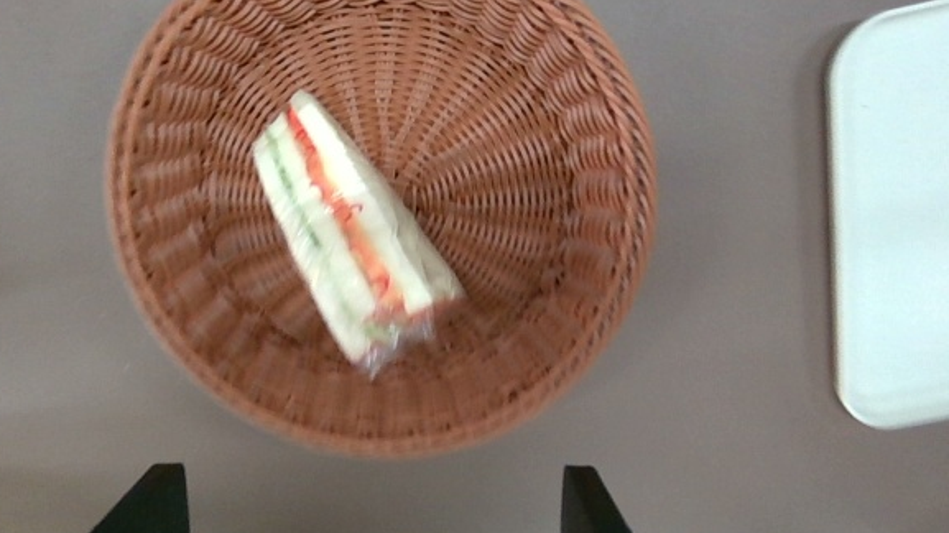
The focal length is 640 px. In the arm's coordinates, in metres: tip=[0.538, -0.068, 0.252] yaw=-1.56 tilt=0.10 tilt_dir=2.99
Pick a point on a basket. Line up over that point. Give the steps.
Basket: at (464, 68)
Going straight down, the gripper lands at: (402, 317)
Offset right in the image ≈ 0.032 m
Offset up in the image ≈ 0.110 m
Image right, in the arm's axes = (cos(yaw), sin(yaw)) = (cos(-1.56), sin(-1.56)) = (0.011, -1.000)
Image up, in the arm's axes = (-sin(yaw), cos(yaw)) = (1.000, 0.011)
Move = offset right × image right + offset up × image up = 0.032 × (0.011, -1.000) + 0.110 × (1.000, 0.011) = (0.110, -0.031) m
New position = tip + move = (0.538, -0.068) + (0.110, -0.031) = (0.648, -0.099) m
Distance to move = √(0.110² + (-0.031)²) = 0.114 m
Lined up to begin with (within 0.02 m)? 0.114 ≥ 0.02, so no
